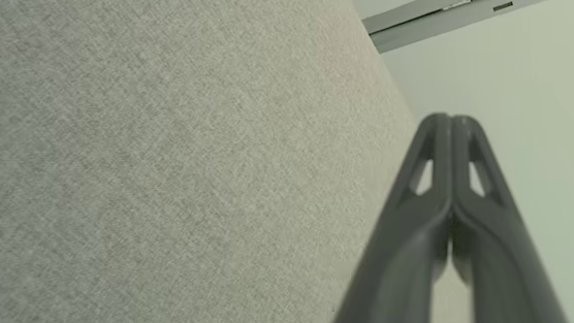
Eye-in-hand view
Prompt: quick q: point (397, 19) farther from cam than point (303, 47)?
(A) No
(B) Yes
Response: B

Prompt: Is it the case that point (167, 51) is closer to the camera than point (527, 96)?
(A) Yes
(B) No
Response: A

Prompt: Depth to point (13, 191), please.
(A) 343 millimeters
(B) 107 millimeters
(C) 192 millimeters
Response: C

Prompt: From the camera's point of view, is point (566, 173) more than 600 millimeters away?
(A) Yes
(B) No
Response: A

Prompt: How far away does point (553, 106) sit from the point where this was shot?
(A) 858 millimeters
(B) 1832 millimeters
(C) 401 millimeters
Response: A

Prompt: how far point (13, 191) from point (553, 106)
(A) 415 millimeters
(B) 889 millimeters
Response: B

